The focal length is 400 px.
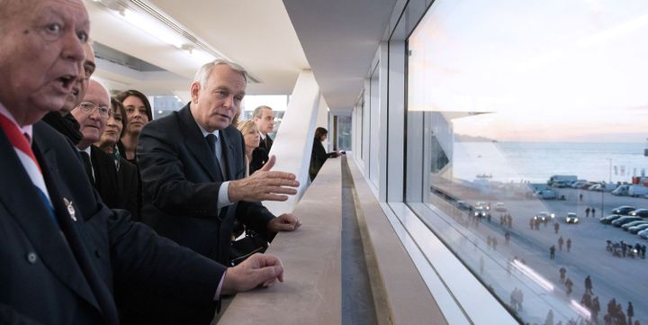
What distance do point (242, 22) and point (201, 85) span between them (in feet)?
12.0

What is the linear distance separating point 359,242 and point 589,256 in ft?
5.91

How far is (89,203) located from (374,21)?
7.72 ft

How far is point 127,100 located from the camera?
2975 millimetres

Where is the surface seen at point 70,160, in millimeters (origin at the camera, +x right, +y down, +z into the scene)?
(-653, -5, 1021)

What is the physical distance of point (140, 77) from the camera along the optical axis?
10.7 metres

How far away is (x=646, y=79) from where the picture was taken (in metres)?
0.81

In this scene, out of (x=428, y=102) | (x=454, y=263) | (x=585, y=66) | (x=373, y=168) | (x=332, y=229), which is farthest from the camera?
(x=373, y=168)

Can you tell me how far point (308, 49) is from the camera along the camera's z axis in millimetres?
3900

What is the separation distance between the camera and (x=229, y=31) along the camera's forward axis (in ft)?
19.0

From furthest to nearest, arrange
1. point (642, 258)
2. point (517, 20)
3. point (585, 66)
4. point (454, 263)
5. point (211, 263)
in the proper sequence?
point (454, 263)
point (517, 20)
point (211, 263)
point (585, 66)
point (642, 258)

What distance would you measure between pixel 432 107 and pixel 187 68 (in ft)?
22.0

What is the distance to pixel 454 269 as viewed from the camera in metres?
1.77

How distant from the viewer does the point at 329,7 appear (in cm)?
258

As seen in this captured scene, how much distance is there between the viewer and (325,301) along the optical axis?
1262 millimetres

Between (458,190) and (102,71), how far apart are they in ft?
30.3

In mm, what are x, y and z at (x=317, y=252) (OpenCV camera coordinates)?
(-30, 403, 1773)

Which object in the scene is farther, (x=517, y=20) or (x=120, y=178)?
(x=120, y=178)

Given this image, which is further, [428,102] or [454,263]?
[428,102]

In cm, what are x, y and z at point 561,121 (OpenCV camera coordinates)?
(71, -12, 118)

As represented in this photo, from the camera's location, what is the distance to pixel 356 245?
2.69 metres

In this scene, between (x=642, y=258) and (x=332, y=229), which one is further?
(x=332, y=229)

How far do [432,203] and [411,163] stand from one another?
535 mm
